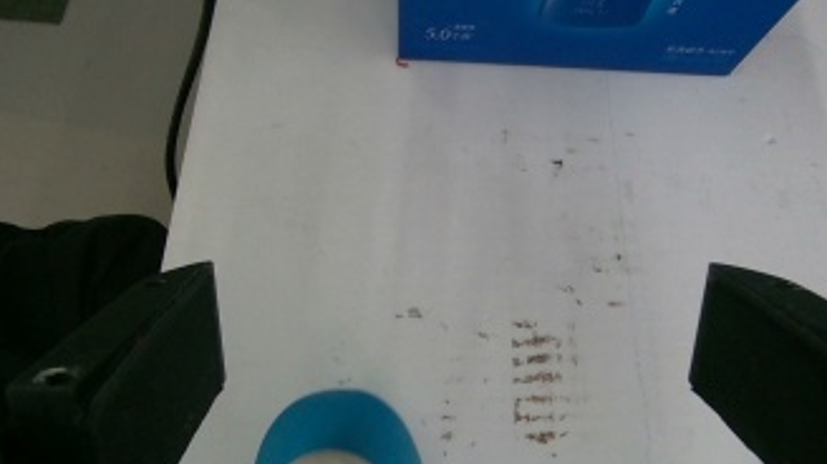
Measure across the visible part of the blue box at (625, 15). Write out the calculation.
True size ≈ 24.4 cm
Edges: (399, 15), (782, 15)
Size in pixels = 782 − 399 = 383 px
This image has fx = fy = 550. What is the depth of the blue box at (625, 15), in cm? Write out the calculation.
Depth = focal length × true size ÷ size in pixels = 550 × 24.4 ÷ 383 = 35.0 cm
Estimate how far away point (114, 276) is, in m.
0.46
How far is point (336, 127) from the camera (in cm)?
38.5
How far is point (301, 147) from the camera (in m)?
0.38
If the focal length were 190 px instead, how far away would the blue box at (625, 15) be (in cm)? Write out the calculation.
Depth = focal length × true size ÷ size in pixels = 190 × 24.4 ÷ 383 = 12.1 cm
